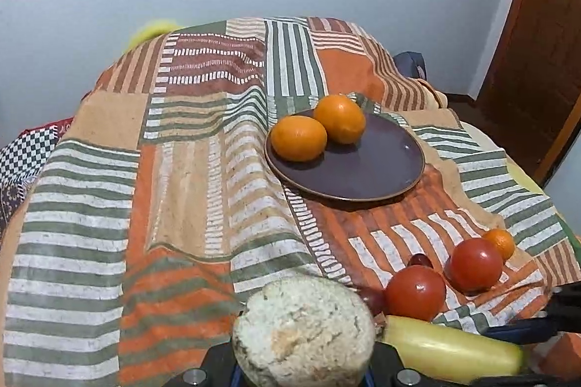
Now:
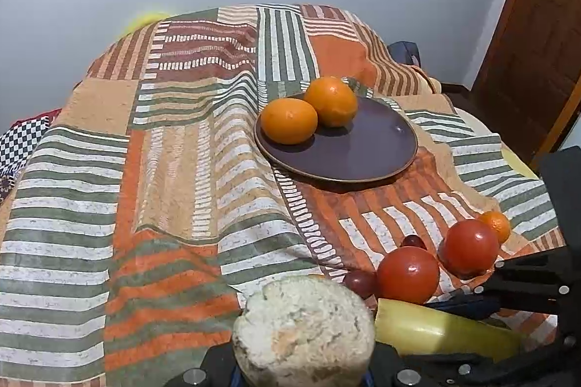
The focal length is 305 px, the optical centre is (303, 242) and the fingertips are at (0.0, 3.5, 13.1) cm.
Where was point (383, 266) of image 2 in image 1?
[391, 284]
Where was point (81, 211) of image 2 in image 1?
[93, 226]
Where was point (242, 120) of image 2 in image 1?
[252, 138]
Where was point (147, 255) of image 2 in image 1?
[162, 273]
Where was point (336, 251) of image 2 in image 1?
[346, 270]
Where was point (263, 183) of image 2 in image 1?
[274, 202]
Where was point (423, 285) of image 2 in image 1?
[430, 303]
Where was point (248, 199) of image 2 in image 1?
[260, 218]
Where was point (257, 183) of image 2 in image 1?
[269, 202]
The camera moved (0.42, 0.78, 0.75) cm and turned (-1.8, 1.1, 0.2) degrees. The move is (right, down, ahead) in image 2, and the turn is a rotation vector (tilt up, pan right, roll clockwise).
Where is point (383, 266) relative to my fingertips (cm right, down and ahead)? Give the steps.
In image 1: (391, 284)
Lens distortion: small
With the camera's turn undone = (391, 284) rotated by (1.8, -1.1, -0.2) degrees = (384, 274)
Shift in y = 274 - 266 = 8 px, too small to triangulate
Depth by eye ≈ 21.1 cm
Right of the camera ≈ 5.7 cm
Down from the camera ≈ 1.7 cm
From the fingertips = (right, down, depth) - fingertips = (5.7, 1.7, 21.1) - (0.0, 3.5, 13.1) = (5.7, -1.8, 8.0) cm
Between the fingers? no
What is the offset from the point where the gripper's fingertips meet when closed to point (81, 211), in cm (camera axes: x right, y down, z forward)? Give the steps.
In image 1: (93, 226)
Lens distortion: too large to triangulate
Depth by eye ≈ 23.7 cm
Right of the camera ≈ -21.7 cm
Down from the camera ≈ -3.0 cm
From the fingertips = (right, down, depth) - fingertips = (-21.7, -3.0, 23.7) - (0.0, 3.5, 13.1) = (-21.7, -6.5, 10.6) cm
Between the fingers? no
